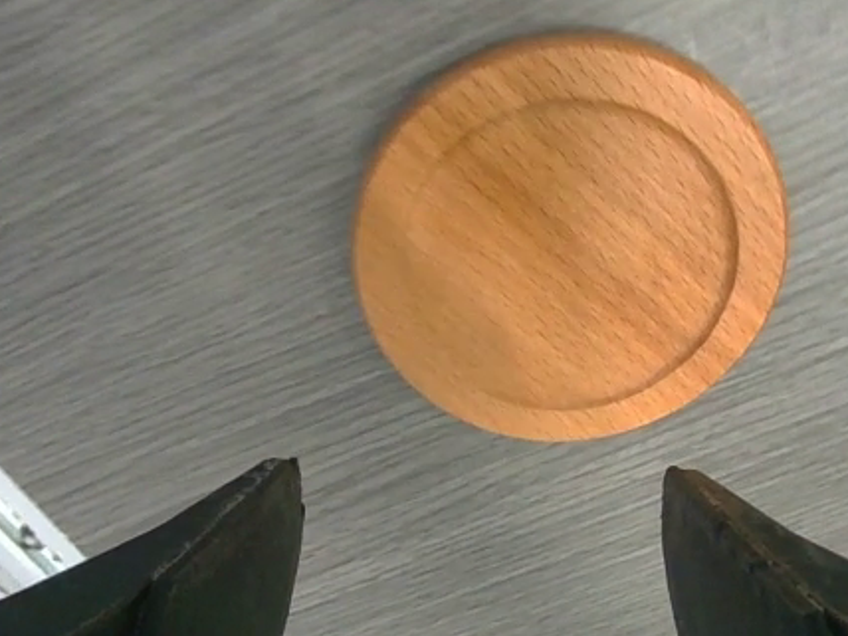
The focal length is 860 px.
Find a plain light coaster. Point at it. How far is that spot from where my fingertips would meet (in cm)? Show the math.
Where the fingertips would meet: pixel (478, 479), depth ≈ 14.9 cm
Plain light coaster: pixel (573, 232), depth ≈ 17.4 cm
Forward = object depth − fingertip depth = 17.4 − 14.9 = 2.5 cm
Right of the fingertips ≈ 1.9 cm
Down from the fingertips ≈ -4.7 cm
Straight-line distance = √(forward² + right² + down²) = √(2.5² + 1.9² + (-4.7)²) = 5.7 cm
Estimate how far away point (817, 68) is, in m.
0.16
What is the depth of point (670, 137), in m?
0.16
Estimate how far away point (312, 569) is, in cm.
23.3
